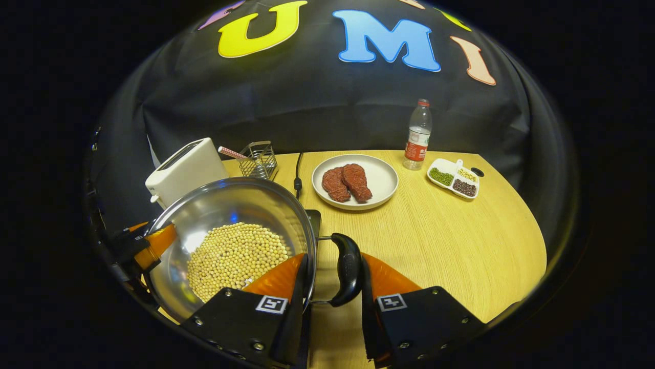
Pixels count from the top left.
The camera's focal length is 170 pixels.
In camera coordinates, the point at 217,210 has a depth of twenty-two centimetres.
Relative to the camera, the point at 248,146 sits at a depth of forty-two centimetres.
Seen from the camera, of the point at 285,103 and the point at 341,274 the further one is the point at 285,103.
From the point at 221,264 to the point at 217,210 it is ten centimetres.
